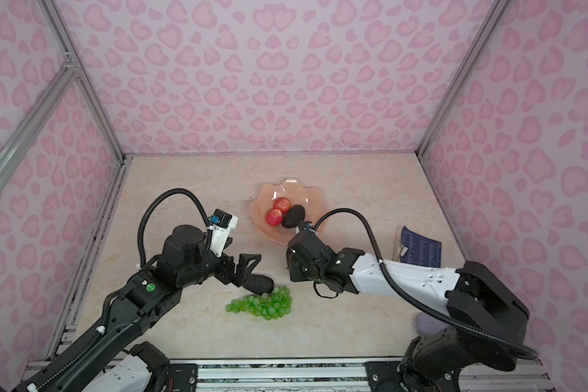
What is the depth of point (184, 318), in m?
0.847
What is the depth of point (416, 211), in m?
1.066
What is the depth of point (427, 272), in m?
0.509
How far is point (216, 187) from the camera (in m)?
1.133
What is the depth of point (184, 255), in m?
0.562
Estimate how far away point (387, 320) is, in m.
0.839
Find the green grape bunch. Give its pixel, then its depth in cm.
(276, 303), 81.9 cm
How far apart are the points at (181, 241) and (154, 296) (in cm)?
9.8
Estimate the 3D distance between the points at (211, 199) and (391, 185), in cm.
64.4
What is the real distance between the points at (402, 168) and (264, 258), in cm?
64.8
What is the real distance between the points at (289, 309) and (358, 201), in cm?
46.4
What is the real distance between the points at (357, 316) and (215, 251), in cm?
45.8
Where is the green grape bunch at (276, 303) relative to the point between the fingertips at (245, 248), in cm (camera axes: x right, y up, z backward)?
7.8, -15.7, -7.4
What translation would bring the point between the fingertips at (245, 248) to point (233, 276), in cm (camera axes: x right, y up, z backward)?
-2.3, -4.1, 8.2
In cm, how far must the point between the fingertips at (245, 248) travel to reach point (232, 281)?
9.7
